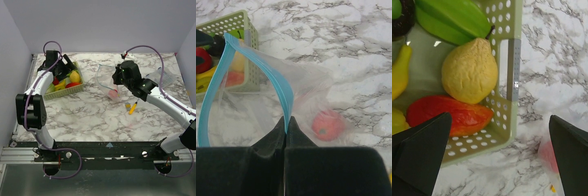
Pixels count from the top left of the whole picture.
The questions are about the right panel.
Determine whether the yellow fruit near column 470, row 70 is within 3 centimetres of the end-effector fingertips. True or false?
False
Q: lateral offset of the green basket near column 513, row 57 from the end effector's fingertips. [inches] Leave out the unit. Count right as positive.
0.6
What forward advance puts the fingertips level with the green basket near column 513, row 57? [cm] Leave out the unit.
9.1
